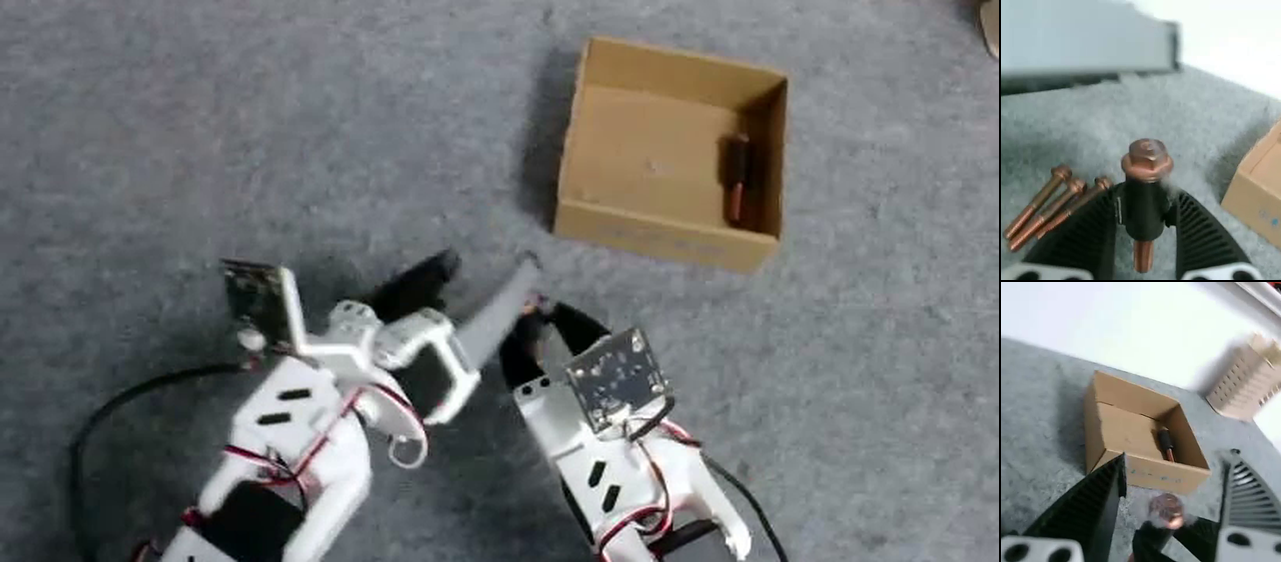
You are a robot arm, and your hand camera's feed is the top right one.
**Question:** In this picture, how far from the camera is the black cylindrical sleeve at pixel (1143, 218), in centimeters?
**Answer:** 11.4 cm.

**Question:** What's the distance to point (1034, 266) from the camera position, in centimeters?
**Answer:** 7.3 cm.

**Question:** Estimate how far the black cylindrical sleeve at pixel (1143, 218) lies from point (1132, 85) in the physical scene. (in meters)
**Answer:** 0.321 m.

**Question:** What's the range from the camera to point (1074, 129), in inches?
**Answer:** 12.4 in.

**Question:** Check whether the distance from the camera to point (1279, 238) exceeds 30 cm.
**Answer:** No.

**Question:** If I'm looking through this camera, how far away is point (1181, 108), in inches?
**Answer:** 14.7 in.

